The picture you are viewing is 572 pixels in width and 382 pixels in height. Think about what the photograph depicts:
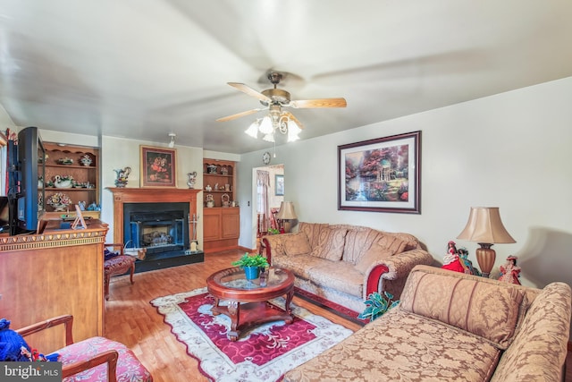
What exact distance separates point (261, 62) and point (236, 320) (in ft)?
7.41

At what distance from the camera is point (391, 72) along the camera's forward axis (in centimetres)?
211

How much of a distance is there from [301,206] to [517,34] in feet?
11.5

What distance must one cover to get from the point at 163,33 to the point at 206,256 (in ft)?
15.8

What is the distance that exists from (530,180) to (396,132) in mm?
1437

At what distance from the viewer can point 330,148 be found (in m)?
4.18

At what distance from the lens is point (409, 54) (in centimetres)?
183

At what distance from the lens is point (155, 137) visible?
451cm

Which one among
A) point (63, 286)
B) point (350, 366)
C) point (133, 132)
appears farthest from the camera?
point (133, 132)

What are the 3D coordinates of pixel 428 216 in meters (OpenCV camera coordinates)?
(1.70, 0.31, 3.07)

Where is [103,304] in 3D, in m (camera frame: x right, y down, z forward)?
(-1.53, 0.95, 2.15)

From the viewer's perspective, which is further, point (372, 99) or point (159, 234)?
point (159, 234)

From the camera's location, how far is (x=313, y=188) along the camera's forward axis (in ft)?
14.6

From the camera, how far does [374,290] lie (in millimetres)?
2561

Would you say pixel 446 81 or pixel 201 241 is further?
pixel 201 241

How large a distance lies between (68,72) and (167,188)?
10.2 feet

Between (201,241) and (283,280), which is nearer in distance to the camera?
(283,280)

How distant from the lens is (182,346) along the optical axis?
231 cm

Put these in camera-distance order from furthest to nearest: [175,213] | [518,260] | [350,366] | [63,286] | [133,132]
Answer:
1. [175,213]
2. [133,132]
3. [518,260]
4. [63,286]
5. [350,366]

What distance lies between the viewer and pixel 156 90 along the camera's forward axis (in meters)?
2.46

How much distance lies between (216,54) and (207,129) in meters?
2.22

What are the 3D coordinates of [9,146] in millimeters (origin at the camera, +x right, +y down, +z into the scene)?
(-2213, -358, 2057)

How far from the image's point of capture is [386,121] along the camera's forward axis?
346 centimetres
